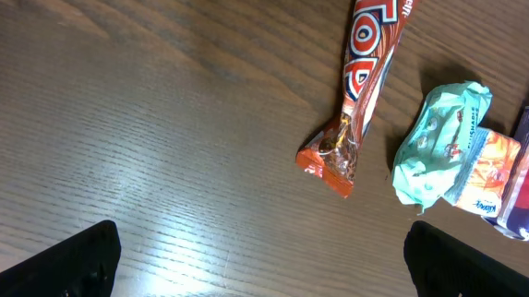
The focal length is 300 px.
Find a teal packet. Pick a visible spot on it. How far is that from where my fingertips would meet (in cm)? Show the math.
Where the fingertips would meet: pixel (259, 237), depth ≈ 9.5 cm
Teal packet: pixel (432, 152), depth ≈ 24.2 cm
Forward = object depth - fingertip depth = 24.2 - 9.5 = 14.7 cm
Right of the fingertips ≈ 13.9 cm
Down from the fingertips ≈ -1.7 cm
Total distance = √(forward² + right² + down²) = √(14.7² + 13.9² + (-1.7)²) = 20.3 cm
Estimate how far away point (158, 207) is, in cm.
24.6
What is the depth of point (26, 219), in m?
0.230
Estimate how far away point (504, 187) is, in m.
0.269
